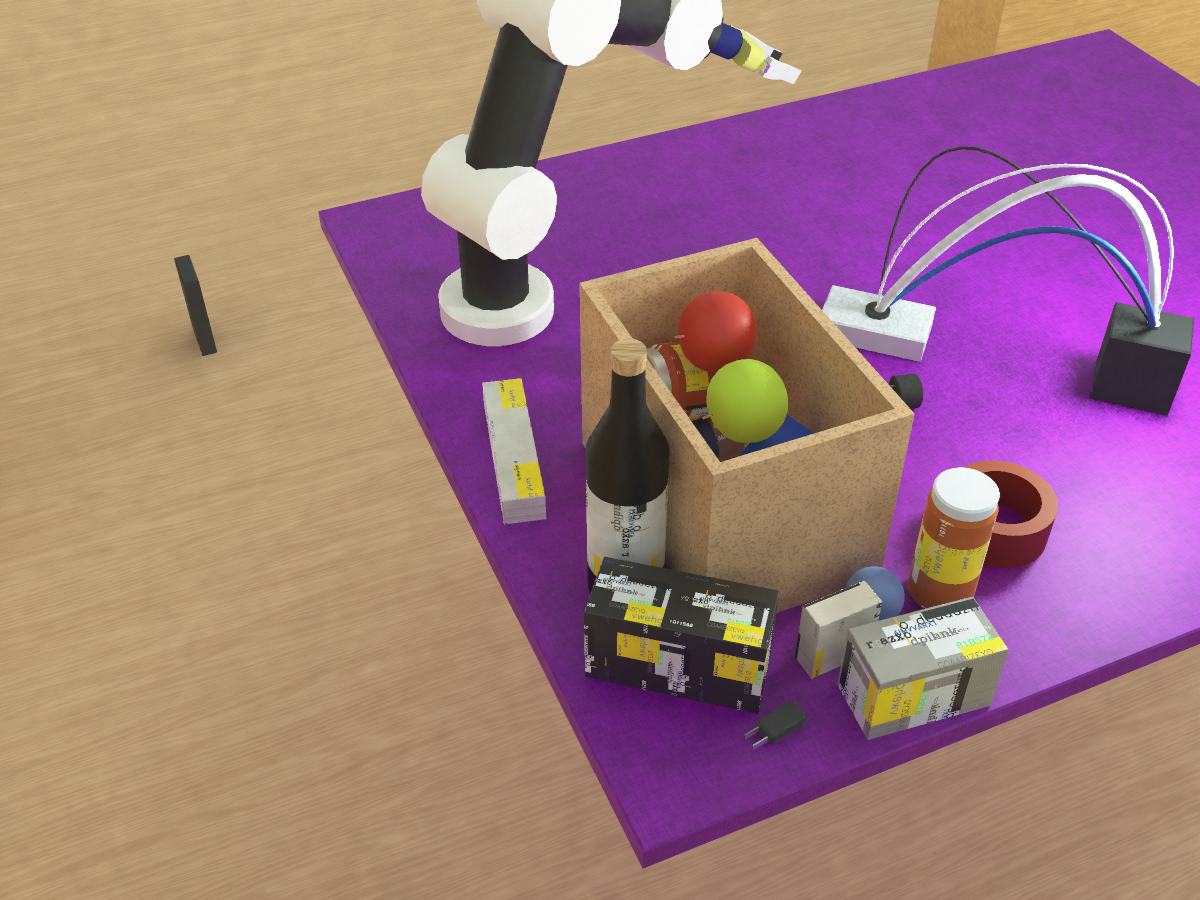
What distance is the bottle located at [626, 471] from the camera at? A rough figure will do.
1.2 meters.
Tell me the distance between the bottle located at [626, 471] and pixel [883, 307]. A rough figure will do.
0.6 meters.
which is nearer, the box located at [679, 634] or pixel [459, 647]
The box located at [679, 634].
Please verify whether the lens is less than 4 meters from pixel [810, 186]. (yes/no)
Yes.
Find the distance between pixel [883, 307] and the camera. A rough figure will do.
1.6 meters.
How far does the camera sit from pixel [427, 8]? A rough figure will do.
4.4 meters.
